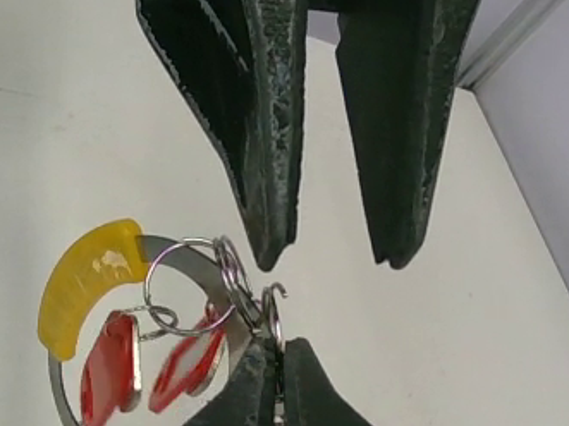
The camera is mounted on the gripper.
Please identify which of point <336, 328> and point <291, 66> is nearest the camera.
Point <291, 66>
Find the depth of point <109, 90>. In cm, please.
59.0 centimeters
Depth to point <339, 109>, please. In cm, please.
76.2 centimeters
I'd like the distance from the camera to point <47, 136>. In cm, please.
52.3 centimeters
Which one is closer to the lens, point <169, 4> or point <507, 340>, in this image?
Point <169, 4>
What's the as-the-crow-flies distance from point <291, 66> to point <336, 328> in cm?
45.6 centimeters
